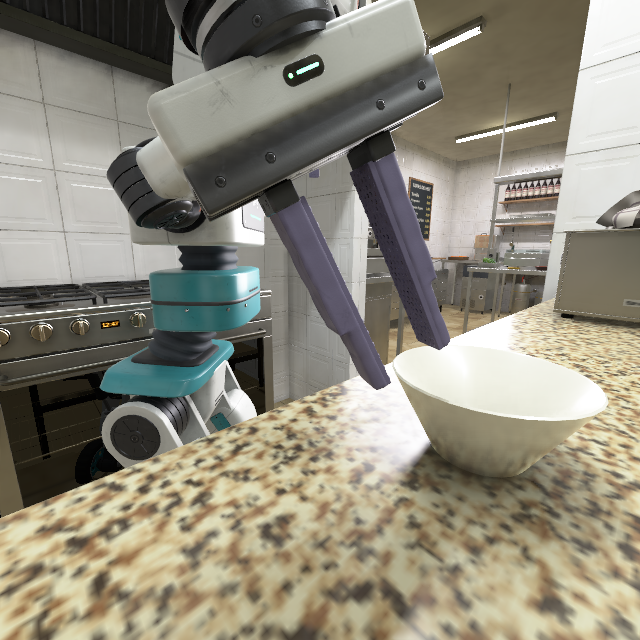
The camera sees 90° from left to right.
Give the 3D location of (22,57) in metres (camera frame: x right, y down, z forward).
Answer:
(-1.088, -0.960, 1.167)

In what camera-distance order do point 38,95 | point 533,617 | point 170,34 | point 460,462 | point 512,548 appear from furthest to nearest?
point 170,34
point 38,95
point 460,462
point 512,548
point 533,617

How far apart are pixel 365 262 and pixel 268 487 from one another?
5.494 feet

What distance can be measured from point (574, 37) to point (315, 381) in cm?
331.6

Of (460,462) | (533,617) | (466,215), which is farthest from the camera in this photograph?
(466,215)

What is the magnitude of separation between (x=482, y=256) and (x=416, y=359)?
6.113m

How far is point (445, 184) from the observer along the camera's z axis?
19.215 feet

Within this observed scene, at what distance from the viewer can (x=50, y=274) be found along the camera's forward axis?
4.328 ft

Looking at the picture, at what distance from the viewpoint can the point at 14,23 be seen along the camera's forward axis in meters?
1.093

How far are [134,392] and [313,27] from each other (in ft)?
2.204

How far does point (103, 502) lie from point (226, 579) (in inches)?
3.85

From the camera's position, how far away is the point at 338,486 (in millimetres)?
207

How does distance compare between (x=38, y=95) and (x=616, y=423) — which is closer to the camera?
(x=616, y=423)

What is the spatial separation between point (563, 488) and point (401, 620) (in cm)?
14.6

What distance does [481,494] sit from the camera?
0.660 ft

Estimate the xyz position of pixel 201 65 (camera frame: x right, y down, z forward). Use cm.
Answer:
(-22.7, -48.7, 61.1)

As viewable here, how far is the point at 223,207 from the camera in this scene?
13.7cm

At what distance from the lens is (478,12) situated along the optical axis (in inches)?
88.07

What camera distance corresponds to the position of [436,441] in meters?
0.228

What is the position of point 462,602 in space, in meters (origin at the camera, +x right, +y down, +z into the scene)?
(0.062, 0.123, 0.139)

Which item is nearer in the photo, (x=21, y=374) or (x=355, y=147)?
(x=355, y=147)

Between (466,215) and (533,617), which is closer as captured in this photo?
(533,617)

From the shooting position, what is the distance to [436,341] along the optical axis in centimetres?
20.1
